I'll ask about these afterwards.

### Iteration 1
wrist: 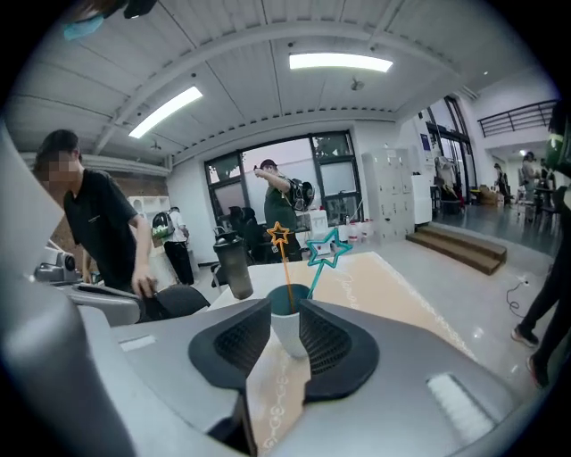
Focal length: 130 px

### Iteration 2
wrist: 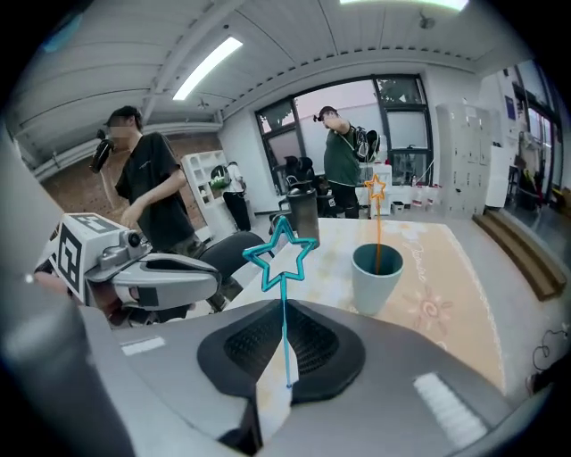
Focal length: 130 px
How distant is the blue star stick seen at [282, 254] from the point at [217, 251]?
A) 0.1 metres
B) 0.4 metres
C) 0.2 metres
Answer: B) 0.4 metres
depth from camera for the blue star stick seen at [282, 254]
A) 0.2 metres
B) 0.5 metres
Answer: B) 0.5 metres
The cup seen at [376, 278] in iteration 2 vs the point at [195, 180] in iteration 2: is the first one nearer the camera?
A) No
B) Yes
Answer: B) Yes
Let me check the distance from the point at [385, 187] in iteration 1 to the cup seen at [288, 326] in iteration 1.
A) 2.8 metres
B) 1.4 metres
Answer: A) 2.8 metres
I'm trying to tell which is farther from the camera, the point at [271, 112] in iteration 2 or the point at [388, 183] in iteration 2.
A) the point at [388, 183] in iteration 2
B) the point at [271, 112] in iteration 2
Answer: B) the point at [271, 112] in iteration 2
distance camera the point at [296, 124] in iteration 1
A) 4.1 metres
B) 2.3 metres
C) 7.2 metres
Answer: B) 2.3 metres
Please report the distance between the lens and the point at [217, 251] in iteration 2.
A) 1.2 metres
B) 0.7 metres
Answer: B) 0.7 metres
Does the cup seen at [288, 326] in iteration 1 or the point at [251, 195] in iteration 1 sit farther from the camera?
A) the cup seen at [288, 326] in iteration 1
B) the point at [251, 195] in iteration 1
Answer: B) the point at [251, 195] in iteration 1
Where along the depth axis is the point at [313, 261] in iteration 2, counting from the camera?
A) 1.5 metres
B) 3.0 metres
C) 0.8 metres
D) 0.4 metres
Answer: D) 0.4 metres
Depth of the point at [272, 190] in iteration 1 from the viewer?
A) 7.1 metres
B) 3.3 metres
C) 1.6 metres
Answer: C) 1.6 metres
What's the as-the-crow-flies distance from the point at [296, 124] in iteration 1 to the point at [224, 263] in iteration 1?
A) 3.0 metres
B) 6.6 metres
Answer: A) 3.0 metres
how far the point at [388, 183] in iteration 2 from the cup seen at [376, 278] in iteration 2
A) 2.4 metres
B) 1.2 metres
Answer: A) 2.4 metres
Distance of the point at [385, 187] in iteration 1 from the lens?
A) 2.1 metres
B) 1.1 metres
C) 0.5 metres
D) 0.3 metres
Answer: A) 2.1 metres
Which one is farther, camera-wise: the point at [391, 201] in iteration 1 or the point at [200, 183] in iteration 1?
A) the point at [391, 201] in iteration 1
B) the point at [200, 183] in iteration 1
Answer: B) the point at [200, 183] in iteration 1
